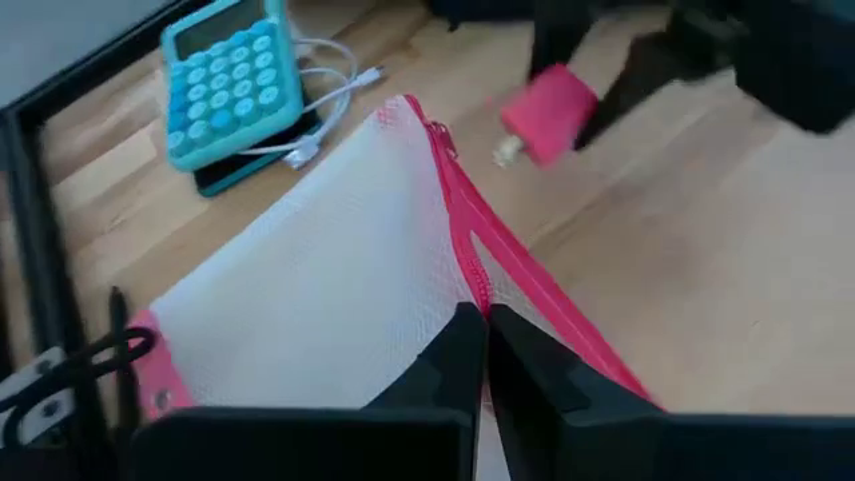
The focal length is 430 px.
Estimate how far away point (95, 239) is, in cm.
34.1
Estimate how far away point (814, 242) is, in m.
0.226
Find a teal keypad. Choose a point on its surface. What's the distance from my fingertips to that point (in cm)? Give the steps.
Where the fingertips would meet: pixel (471, 320), depth ~ 11.0 cm
Teal keypad: pixel (227, 88), depth ~ 32.2 cm
Ahead = object depth - fingertip depth = 32.2 - 11.0 = 21.2 cm
Right of the fingertips ~ -16.3 cm
Down from the fingertips ~ -13.6 cm
Distance = sqrt(ahead**2 + right**2 + down**2) = sqrt(21.2**2 + (-16.3)**2 + (-13.6)**2) = 30.0 cm
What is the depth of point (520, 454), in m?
0.071
